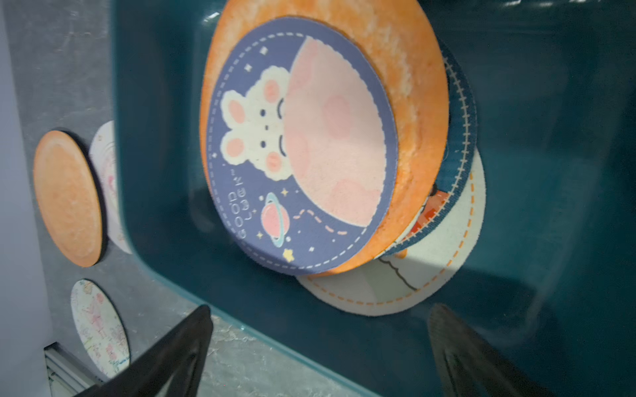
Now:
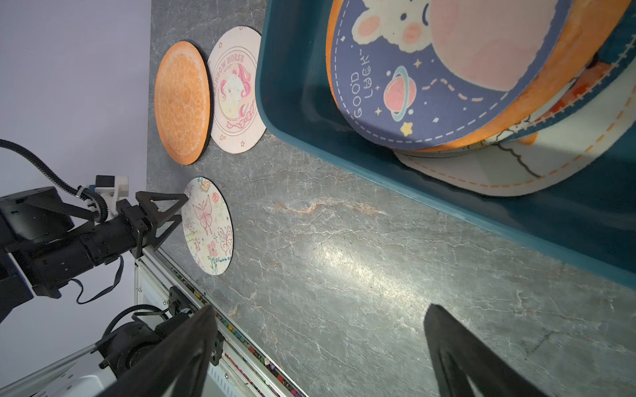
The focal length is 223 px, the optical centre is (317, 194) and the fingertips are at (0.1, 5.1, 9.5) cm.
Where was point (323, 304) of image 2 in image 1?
out of view
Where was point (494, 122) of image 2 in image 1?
[362, 253]
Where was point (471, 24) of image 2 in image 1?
[322, 161]
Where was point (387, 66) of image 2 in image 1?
[259, 191]
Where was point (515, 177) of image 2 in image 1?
[396, 291]
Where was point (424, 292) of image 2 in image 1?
out of view
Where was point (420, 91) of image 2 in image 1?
[292, 219]
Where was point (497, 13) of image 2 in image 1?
[341, 154]
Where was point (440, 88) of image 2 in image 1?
[309, 219]
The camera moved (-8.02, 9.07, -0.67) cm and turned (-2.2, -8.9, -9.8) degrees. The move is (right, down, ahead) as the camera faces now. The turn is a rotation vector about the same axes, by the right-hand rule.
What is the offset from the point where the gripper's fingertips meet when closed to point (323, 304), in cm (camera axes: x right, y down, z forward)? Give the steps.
Same point in image 1: out of view, so can't triangulate
Estimated depth ≈ 30.2 cm
Right of the camera ≈ 0.8 cm
Down from the camera ≈ 13.8 cm
From the fingertips = (right, down, depth) − fingertips = (0.8, 13.8, 30.2) − (0.1, 5.1, 9.5) = (0.7, 8.7, 20.7) cm
Is that point where the fingertips would close? no
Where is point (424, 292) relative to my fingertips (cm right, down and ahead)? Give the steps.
Same point in image 1: out of view, so can't triangulate
Estimated depth ≈ 23.1 cm
Right of the camera ≈ 11.0 cm
Down from the camera ≈ 9.4 cm
From the fingertips = (right, down, depth) − fingertips = (11.0, 9.4, 23.1) − (0.1, 5.1, 9.5) = (10.9, 4.3, 13.6) cm
Is that point where the fingertips would close? no
